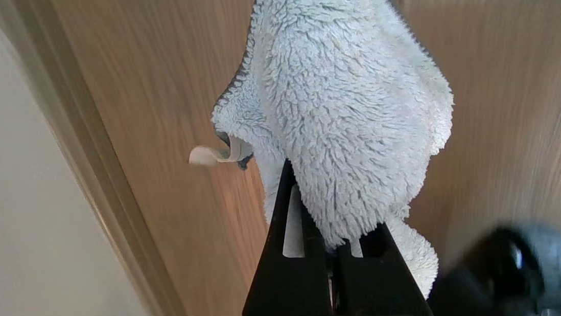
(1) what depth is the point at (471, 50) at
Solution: The distance from the camera to the point at (471, 50) is 41.3 centimetres.
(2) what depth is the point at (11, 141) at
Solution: The distance from the camera to the point at (11, 141) is 32.8 centimetres.
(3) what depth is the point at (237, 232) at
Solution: The distance from the camera to the point at (237, 232) is 55.4 centimetres.
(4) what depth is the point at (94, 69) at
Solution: The distance from the camera to the point at (94, 69) is 42.3 centimetres.
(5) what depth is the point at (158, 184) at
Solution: The distance from the camera to the point at (158, 184) is 50.5 centimetres.
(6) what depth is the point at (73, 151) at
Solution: The distance from the camera to the point at (73, 151) is 40.5 centimetres.
